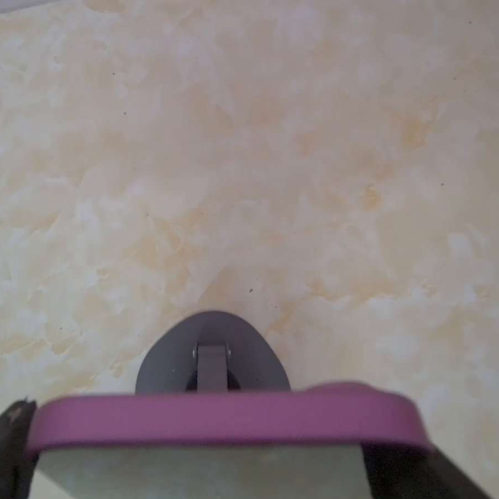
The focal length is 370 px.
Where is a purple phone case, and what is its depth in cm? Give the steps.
Position in the image: (220, 416)
Edges: (33, 420), (421, 416)
Apparent size = √((421 - 33)² + (420 - 416)²) = 388 px
True size ≈ 6.5 cm
Distance = focal length · true size / apparent size = 370 · 6.5 / 388 = 6.2 cm
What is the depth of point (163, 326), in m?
0.218
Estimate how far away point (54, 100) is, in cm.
24.8
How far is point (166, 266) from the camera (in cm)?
22.4
